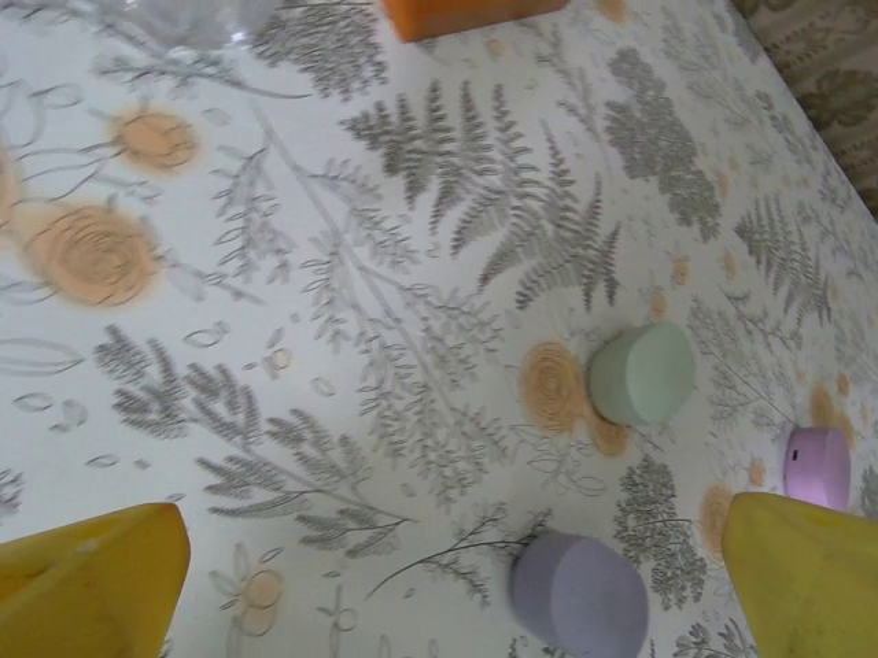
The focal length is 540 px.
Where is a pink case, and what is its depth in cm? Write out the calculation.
Position in the image: (819, 468)
Edge pixels: (785, 466), (849, 469)
Size in the image = sqrt((849 - 785)**2 + (469 - 466)**2) = 64 px
Real size ~ 4.2 cm
Distance from the camera = focal length * real size / size in the image = 540 * 4.2 / 64 = 35.4 cm
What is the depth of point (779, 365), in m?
0.372
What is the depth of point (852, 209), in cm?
51.9
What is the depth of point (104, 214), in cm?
14.6
